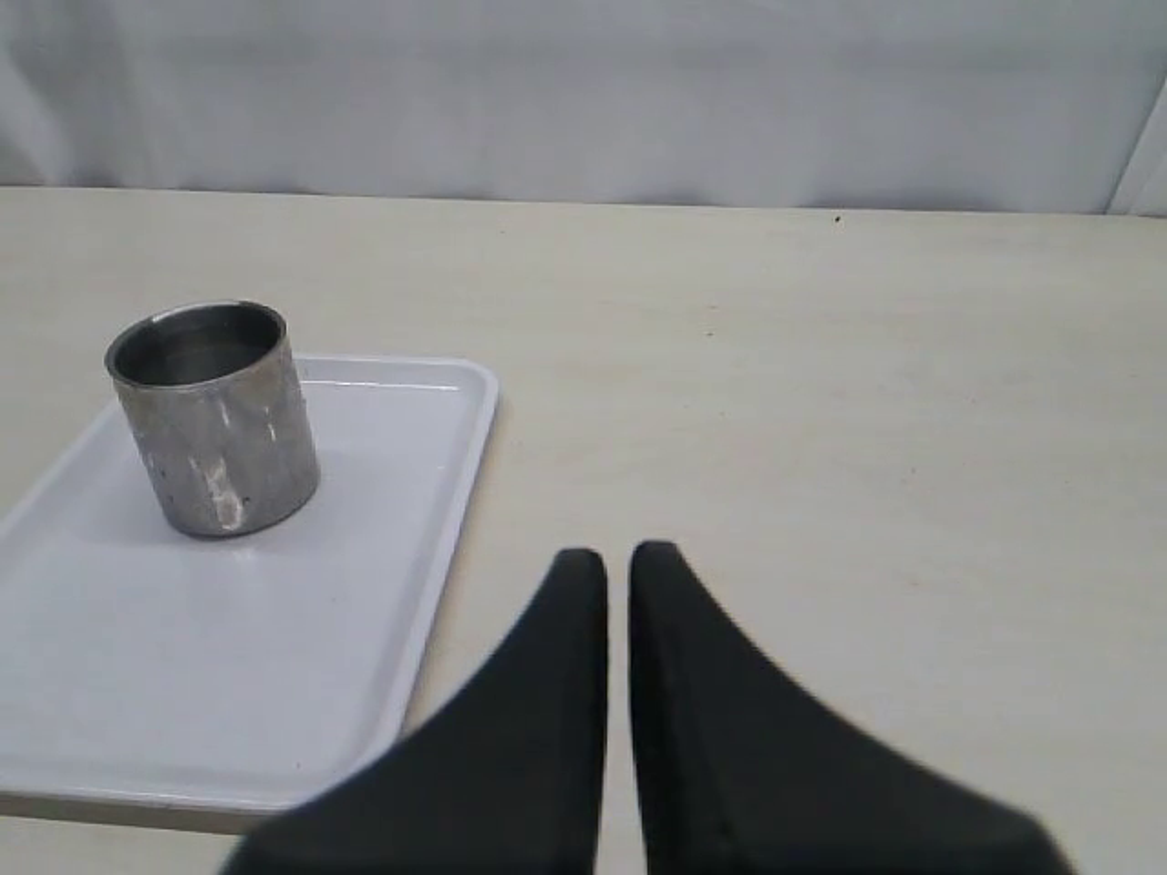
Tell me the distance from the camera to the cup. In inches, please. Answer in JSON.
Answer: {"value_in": 14.5}
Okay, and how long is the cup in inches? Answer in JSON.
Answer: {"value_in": 4.2}
